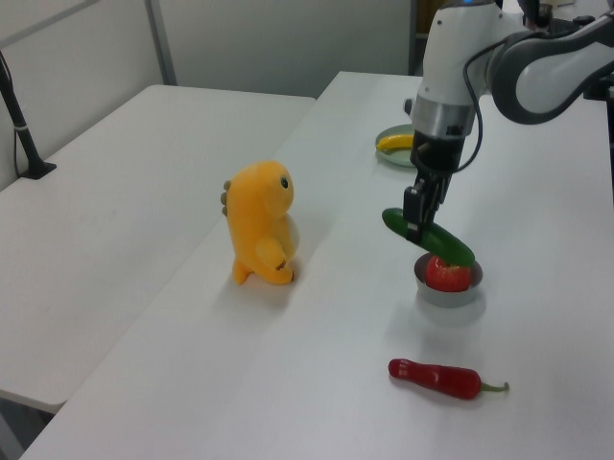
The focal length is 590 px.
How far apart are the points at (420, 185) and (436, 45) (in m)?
0.199
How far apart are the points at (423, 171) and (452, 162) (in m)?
0.043
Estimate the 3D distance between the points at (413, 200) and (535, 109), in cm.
21.9
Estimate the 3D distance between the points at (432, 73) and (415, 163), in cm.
13.5
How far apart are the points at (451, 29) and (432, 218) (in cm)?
31.0
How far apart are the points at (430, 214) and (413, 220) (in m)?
0.078
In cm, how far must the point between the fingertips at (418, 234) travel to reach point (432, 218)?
3.4
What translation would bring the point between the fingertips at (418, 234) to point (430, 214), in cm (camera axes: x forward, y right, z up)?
0.1, 1.9, 3.3
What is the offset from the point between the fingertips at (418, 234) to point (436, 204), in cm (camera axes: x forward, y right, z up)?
-1.2, 2.5, 4.8
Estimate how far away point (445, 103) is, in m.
0.814
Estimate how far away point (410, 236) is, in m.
0.922
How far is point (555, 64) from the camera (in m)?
0.695
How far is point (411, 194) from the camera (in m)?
0.859
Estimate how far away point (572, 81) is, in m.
0.704
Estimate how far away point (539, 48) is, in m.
0.703
